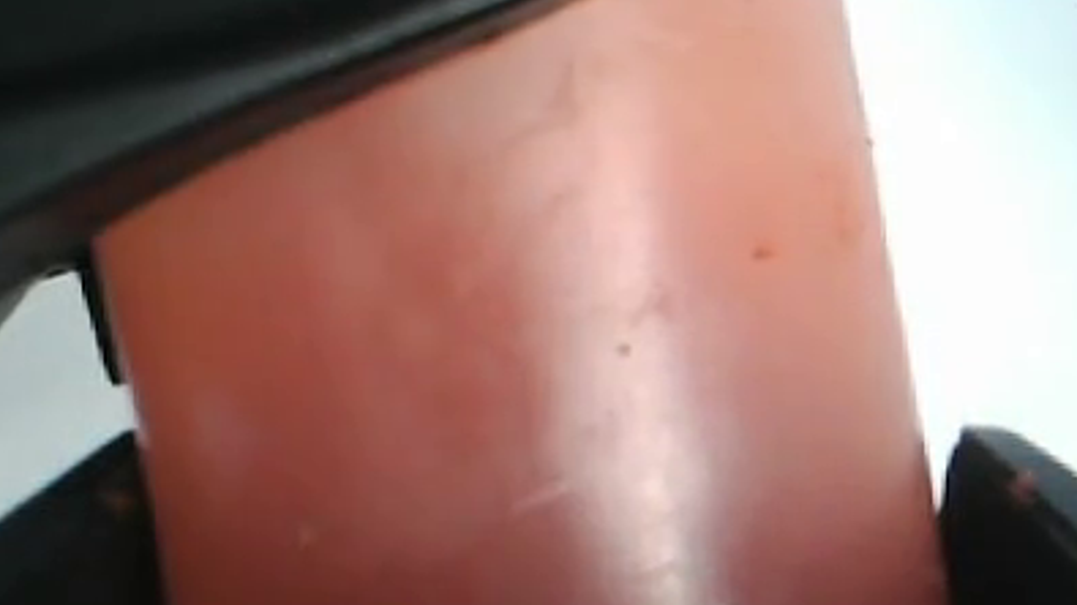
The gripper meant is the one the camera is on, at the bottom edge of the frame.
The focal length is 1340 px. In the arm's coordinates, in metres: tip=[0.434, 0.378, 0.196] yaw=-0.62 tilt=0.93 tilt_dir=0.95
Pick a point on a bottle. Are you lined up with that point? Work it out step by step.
Bottle: pixel (549, 521)
Where the gripper would land if it went straight down: (562, 597)
Error right in the image: about -0.003 m
Error up in the image: about -0.007 m, ignoring height (the point only appears above the landing spot because of the viewpoint)
Image right, in the arm's axes = (cos(yaw), sin(yaw)) = (cos(-0.62), sin(-0.62)) = (0.814, -0.581)
Image up, in the arm's axes = (-sin(yaw), cos(yaw)) = (0.581, 0.814)
Move = error right * image right + error up * image up = -0.003 * (0.814, -0.581) + (-0.007) * (0.581, 0.814) = (-0.007, -0.004) m
Goal = tip + move = (0.434, 0.378) + (-0.007, -0.004) = (0.427, 0.374) m
Distance to move = sqrt((-0.007)^2 + (-0.004)^2) = 0.008 m
Lined up (within 0.02 m)? 0.008 < 0.02, so yes
